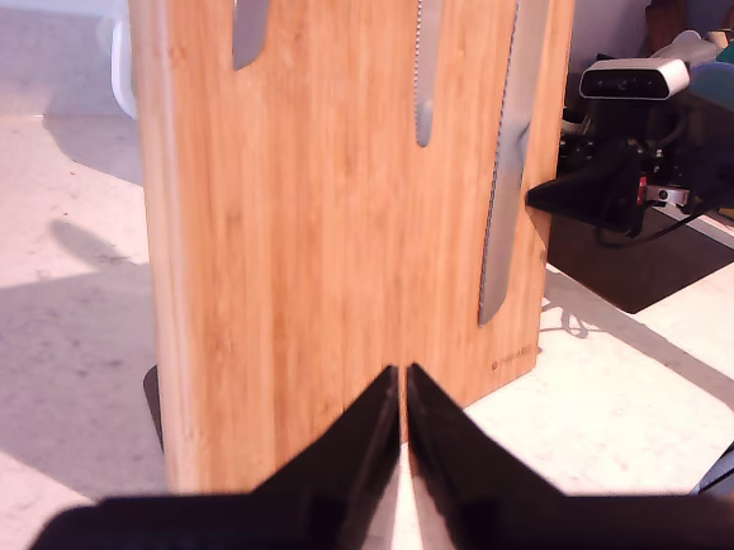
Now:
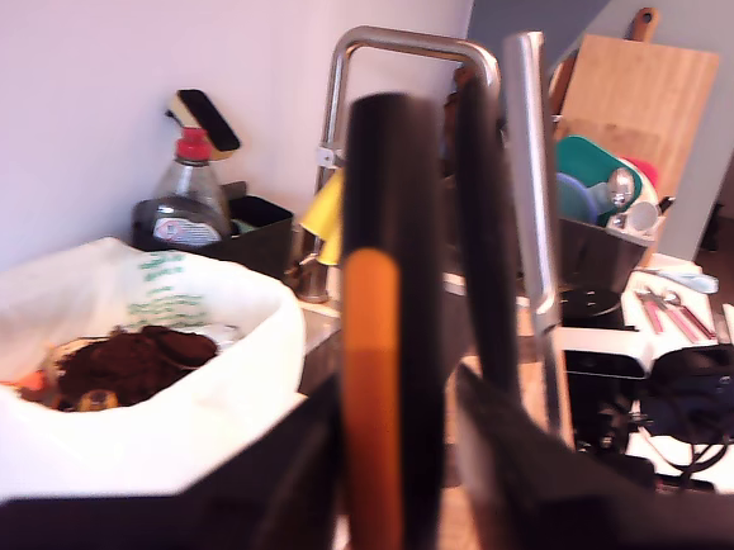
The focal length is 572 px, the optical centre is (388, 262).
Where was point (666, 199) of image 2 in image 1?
out of view
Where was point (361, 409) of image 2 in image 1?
moved
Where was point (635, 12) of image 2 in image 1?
out of view
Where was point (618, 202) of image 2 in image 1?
out of view
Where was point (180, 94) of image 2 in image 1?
out of view
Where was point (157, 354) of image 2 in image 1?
hidden
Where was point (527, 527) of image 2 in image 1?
on the gripper
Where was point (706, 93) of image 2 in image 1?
out of view
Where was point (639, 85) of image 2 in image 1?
out of view
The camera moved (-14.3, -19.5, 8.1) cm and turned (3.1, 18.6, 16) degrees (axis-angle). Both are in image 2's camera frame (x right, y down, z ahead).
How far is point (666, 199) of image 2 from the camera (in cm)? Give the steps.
Match in image 1: out of view, so can't triangulate
Depth ~ 91.3 cm
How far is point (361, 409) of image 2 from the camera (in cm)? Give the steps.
Match in image 1: it moved, so can't triangulate
Depth ~ 8.9 cm
